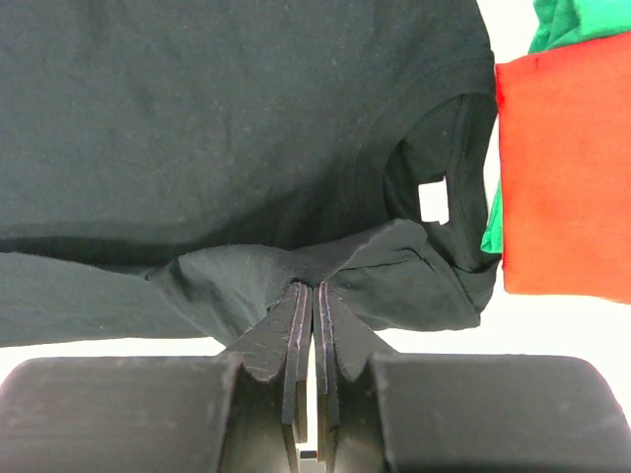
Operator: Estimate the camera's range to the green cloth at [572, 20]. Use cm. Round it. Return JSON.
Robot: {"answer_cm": 21}
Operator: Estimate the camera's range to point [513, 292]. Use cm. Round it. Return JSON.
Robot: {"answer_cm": 32}
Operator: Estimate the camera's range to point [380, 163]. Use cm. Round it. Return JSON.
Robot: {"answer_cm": 30}
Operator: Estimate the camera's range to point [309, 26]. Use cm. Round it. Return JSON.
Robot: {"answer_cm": 26}
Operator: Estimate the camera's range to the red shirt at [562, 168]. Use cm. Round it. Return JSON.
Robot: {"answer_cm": 23}
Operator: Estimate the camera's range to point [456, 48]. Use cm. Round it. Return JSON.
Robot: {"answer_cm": 26}
